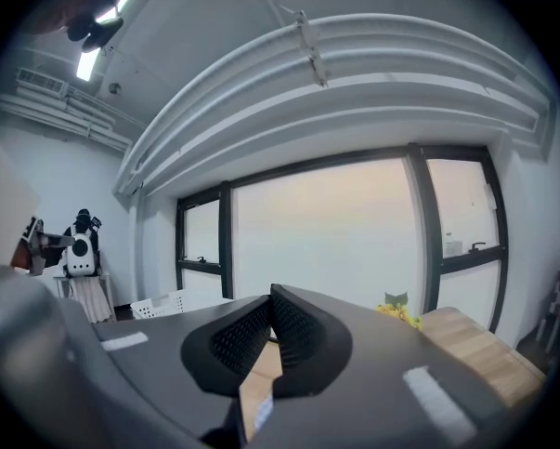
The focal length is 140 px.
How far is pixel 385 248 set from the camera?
853 millimetres

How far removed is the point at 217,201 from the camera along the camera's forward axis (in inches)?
57.10

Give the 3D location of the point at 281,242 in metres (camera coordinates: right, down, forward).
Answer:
(0.016, 0.147, 1.157)

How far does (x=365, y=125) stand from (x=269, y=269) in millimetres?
1248

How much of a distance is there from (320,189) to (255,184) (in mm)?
614

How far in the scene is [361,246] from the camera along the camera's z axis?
92.2 centimetres

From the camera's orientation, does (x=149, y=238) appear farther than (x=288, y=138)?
Yes

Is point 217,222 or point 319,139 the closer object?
point 319,139

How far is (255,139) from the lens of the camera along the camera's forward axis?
37.01 inches

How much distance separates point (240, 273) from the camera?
4.218 ft

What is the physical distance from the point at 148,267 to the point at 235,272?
1.479 m

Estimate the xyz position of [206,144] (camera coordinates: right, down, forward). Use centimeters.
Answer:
(-63.7, -70.6, 104.6)

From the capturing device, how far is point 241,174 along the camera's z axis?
123.8cm

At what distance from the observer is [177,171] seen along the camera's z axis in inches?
52.79

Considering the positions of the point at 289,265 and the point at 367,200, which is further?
the point at 289,265

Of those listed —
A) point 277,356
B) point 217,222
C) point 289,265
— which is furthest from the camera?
point 217,222

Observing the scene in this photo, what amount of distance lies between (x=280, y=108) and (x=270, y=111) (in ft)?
0.235

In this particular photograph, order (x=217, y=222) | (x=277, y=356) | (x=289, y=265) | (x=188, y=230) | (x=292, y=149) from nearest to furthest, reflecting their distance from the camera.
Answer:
1. (x=277, y=356)
2. (x=292, y=149)
3. (x=289, y=265)
4. (x=217, y=222)
5. (x=188, y=230)

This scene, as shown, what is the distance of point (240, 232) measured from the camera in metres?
1.327

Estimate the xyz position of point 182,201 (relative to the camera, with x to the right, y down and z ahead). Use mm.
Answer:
(-1327, -322, 1662)

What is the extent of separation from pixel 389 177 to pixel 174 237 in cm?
242.3

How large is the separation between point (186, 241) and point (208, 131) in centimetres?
140.4

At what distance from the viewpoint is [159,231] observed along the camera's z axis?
1424mm
